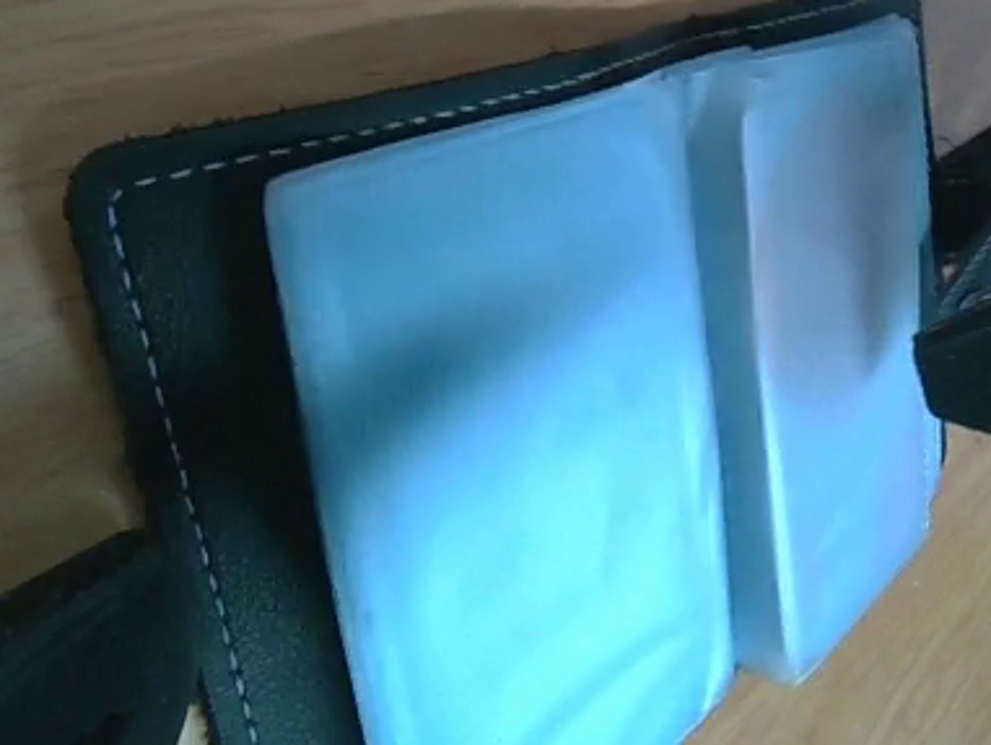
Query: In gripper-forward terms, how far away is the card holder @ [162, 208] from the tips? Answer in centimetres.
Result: Looks like 1.2 cm.
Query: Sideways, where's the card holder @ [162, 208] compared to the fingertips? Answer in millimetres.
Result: Close to 44 mm left.
